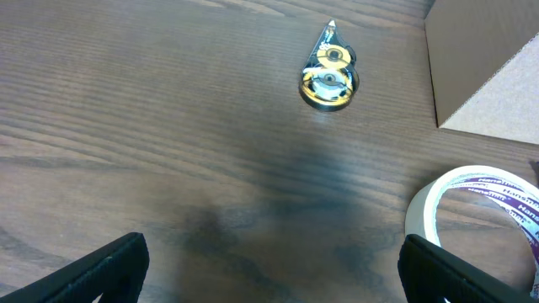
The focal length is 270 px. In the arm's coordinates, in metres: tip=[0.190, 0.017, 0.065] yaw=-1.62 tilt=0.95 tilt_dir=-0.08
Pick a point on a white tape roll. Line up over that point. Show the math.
White tape roll: pixel (485, 180)
Spot straight below the gripper: (264, 268)
Gap right in the picture ≈ 0.142 m
Gap up in the picture ≈ 0.052 m
Picture right, in the arm's axes = (cos(yaw), sin(yaw)) = (cos(-1.62), sin(-1.62)) = (-0.049, -0.999)
Picture up, in the arm's axes = (-sin(yaw), cos(yaw)) = (0.999, -0.049)
Move = gap right × picture right + gap up × picture up = 0.142 × (-0.049, -0.999) + 0.052 × (0.999, -0.049) = (0.045, -0.144) m
New position = tip + move = (0.190, 0.017) + (0.045, -0.144) = (0.235, -0.127) m
Distance to move = √(0.045² + (-0.144)²) = 0.151 m
Already lined up (within 0.02 m)? 0.151 ≥ 0.02, so no
